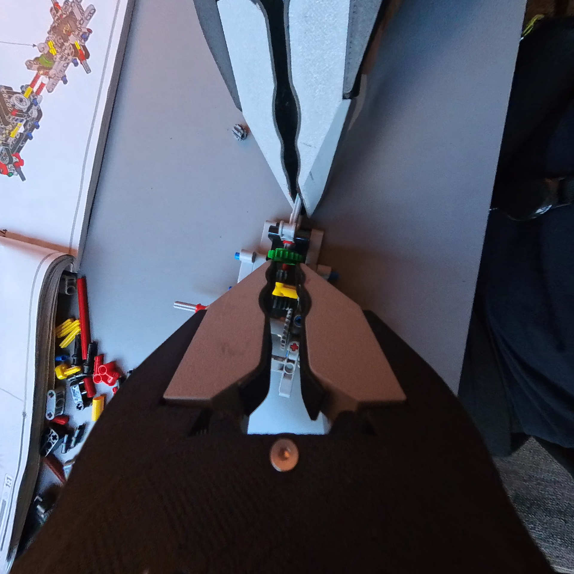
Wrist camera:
<question>Quick one: depth of pixel (222, 25)? Reply in plain English.</question>
<answer>That's 110 millimeters.</answer>
<question>What distance separates pixel (503, 420) from the camera? Reply in plain English.</question>
<answer>It's about 260 millimeters away.</answer>
<question>which one closer to camera, pixel (529, 282) or pixel (241, 99)? Reply in plain English.</question>
<answer>The nearer one is pixel (241, 99).</answer>
